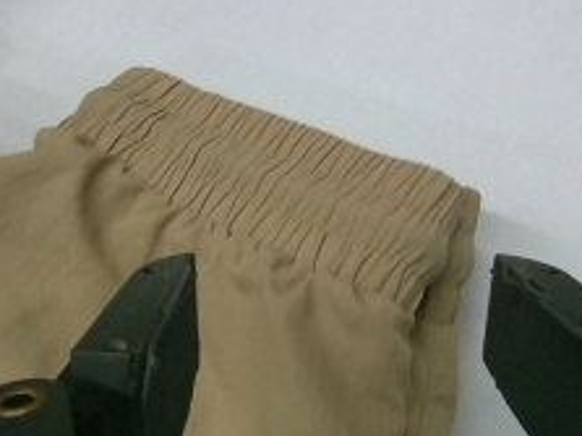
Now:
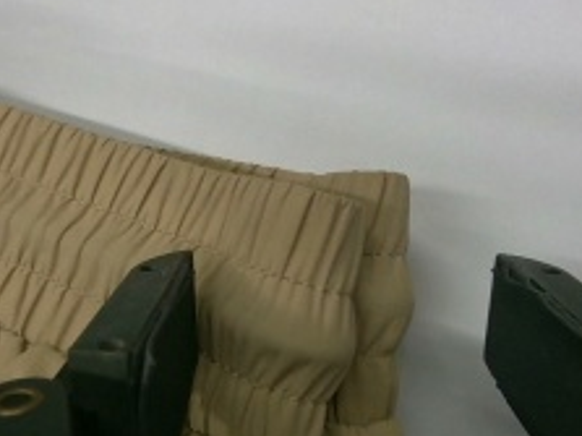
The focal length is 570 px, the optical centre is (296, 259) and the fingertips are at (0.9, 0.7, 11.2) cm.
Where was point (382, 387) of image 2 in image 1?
[451, 306]
